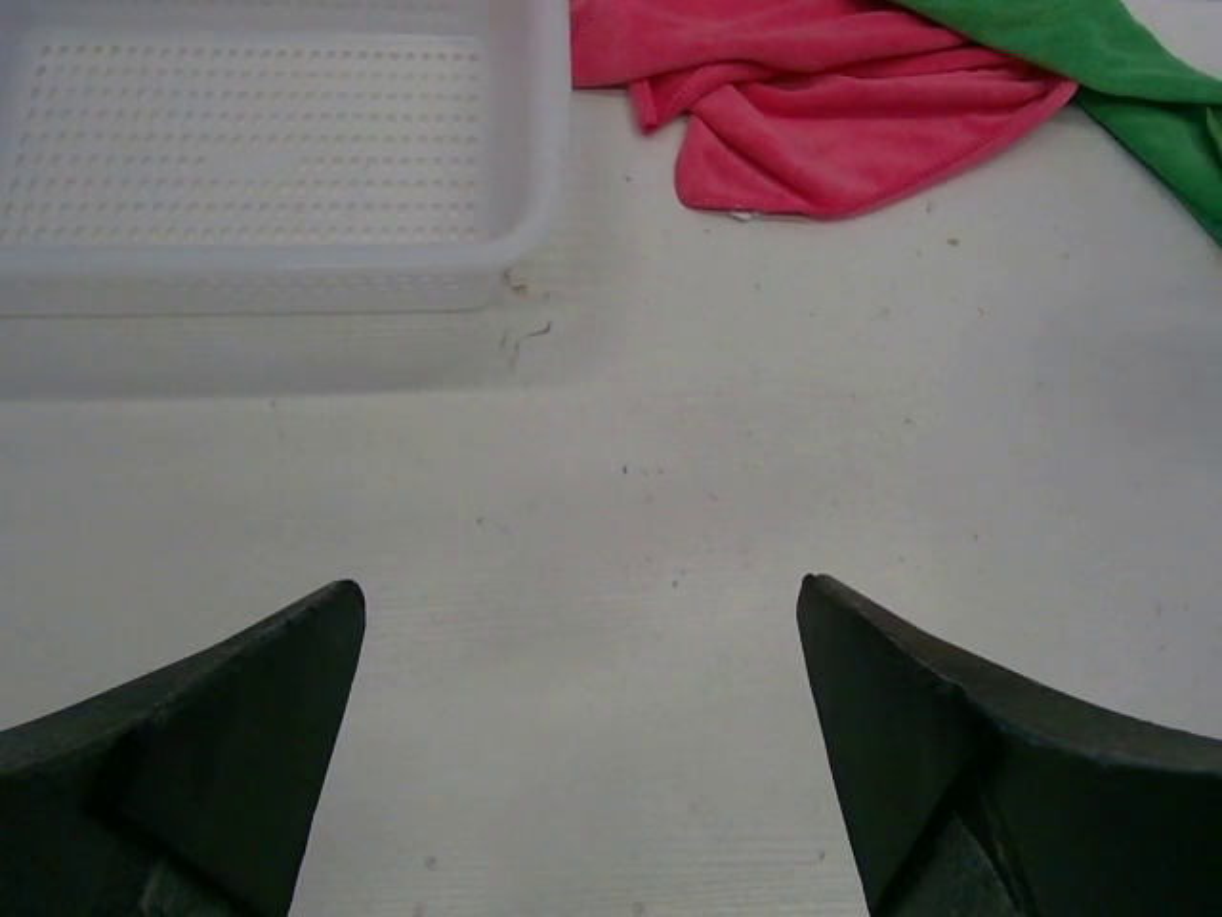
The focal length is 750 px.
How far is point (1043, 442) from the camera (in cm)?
40.9
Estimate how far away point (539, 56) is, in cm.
33.7
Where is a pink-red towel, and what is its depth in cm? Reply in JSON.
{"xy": [829, 106], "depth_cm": 45.3}
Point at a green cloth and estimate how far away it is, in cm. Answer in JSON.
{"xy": [1159, 106], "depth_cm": 46.7}
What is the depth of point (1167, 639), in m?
0.38
